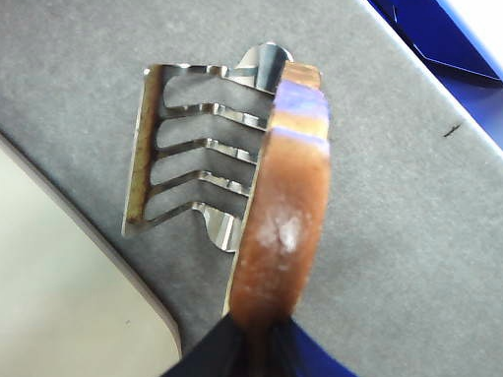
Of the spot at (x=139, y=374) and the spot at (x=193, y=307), the spot at (x=193, y=307) is lower.
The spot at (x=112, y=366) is 6.5 centimeters above the work surface.
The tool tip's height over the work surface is 12.3 centimeters.
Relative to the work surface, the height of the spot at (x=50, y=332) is 6.0 centimeters.
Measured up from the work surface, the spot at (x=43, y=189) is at 2.5 centimeters.
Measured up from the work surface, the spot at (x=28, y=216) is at 4.9 centimeters.
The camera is 23.4 centimeters above the work surface.
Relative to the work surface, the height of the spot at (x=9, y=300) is 5.9 centimeters.
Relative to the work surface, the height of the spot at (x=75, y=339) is 6.1 centimeters.
